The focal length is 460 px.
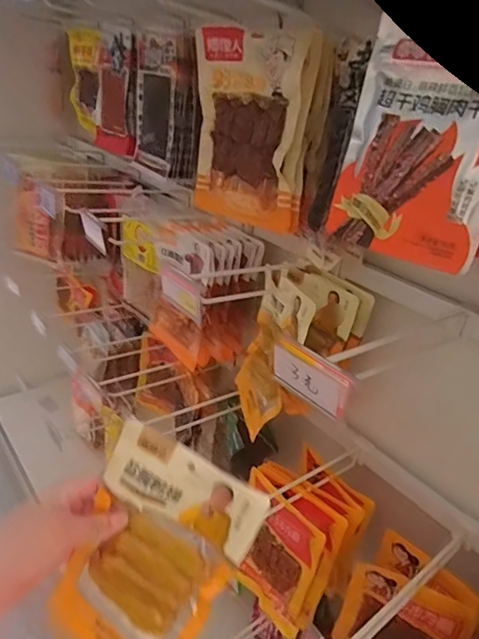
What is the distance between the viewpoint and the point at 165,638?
0.43m

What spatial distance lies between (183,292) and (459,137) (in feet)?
0.98

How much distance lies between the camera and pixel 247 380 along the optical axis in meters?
0.76

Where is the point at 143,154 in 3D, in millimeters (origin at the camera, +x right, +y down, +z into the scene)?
(-205, -351, 982)

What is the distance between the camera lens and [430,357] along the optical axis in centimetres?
68.4

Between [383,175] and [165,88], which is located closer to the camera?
[383,175]

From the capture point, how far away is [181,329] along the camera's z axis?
86.1 centimetres

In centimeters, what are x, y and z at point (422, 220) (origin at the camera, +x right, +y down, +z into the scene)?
(15.5, -8.4, 39.1)

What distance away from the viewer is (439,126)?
1.227ft

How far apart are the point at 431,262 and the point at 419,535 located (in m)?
0.48

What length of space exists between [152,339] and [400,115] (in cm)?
81.8

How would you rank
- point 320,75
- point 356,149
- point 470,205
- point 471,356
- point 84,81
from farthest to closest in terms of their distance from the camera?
point 84,81 → point 471,356 → point 320,75 → point 356,149 → point 470,205

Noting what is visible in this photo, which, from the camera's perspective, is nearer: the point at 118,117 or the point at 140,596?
the point at 140,596

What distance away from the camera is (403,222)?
0.40 m

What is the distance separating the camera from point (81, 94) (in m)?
1.24

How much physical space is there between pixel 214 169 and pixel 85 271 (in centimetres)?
74.5

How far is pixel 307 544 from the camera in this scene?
0.64 metres

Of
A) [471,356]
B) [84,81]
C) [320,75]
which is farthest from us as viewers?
[84,81]

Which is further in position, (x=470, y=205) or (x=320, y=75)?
(x=320, y=75)

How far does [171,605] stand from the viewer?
42.5 centimetres

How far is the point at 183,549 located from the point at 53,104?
1.40 m

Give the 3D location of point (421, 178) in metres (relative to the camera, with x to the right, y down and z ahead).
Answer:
(0.152, -0.118, 0.386)

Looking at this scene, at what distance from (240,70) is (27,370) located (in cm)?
146.7
